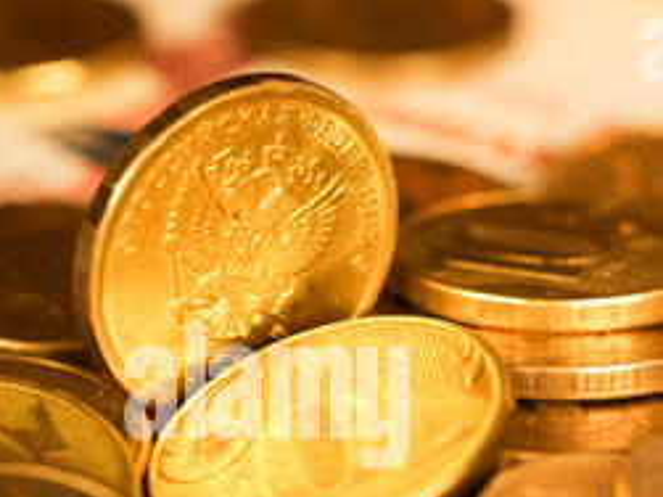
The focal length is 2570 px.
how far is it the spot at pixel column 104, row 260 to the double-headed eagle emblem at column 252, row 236 The double-headed eagle emblem at column 252, row 236 lies at a distance from the spot at pixel column 104, row 260 of about 0.4 in.
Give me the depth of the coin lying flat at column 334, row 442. The coin lying flat at column 334, row 442 has a depth from the camera of 6.0 in.
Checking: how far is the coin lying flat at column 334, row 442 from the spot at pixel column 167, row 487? The direct distance between the coin lying flat at column 334, row 442 and the spot at pixel column 167, row 487 works out to 0.4 in.
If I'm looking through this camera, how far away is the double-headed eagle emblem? The double-headed eagle emblem has a depth from the camera of 6.2 in.
